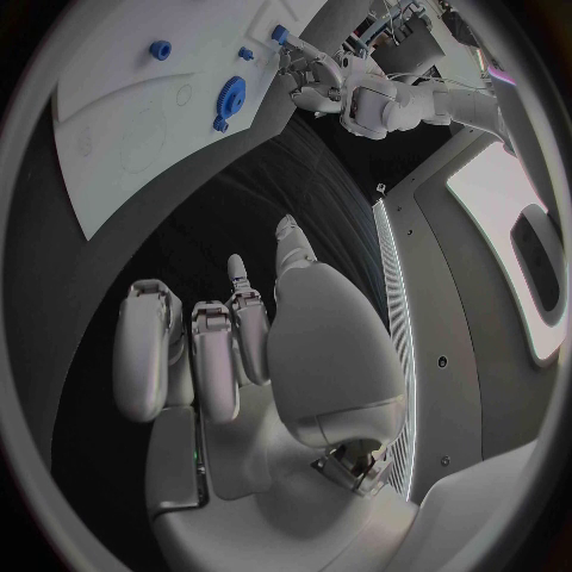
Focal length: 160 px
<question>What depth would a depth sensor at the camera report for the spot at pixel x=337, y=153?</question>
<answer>2.06 metres</answer>
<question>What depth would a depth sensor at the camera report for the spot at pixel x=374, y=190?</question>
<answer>2.37 metres</answer>
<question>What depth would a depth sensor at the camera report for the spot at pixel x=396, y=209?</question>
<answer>2.07 metres</answer>
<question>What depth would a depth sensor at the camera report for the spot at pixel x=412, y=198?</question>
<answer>1.83 metres</answer>
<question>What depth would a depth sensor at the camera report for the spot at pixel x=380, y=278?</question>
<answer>1.72 metres</answer>
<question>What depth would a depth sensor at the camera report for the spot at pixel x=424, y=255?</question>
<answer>1.45 metres</answer>
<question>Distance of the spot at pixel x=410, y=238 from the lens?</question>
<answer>1.70 metres</answer>
